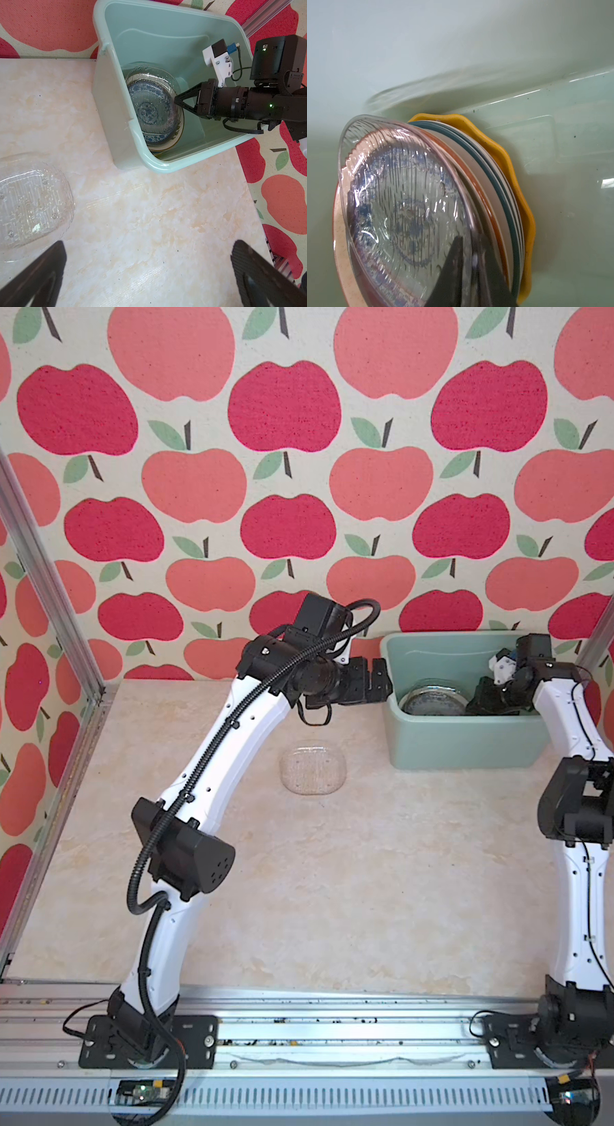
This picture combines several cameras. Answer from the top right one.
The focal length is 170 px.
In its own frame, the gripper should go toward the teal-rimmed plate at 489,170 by 0.015 metres right and 0.025 metres up.
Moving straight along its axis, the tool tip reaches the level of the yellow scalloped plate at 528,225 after 0.027 metres.
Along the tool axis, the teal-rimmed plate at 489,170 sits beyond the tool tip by 0.031 metres.
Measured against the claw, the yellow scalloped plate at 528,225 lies right.
